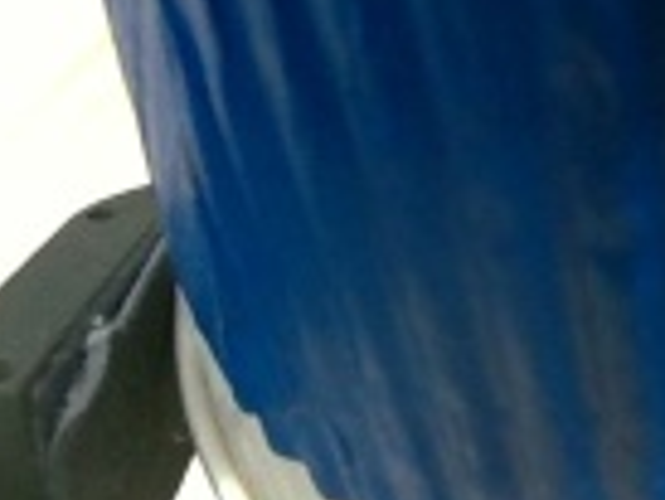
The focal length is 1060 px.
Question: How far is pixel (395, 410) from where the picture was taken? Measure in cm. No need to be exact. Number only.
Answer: 6

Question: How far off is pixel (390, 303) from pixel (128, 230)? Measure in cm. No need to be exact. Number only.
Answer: 4

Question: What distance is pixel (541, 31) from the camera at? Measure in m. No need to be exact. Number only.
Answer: 0.04

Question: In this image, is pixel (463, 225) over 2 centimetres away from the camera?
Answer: Yes

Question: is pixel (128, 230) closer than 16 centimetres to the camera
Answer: Yes

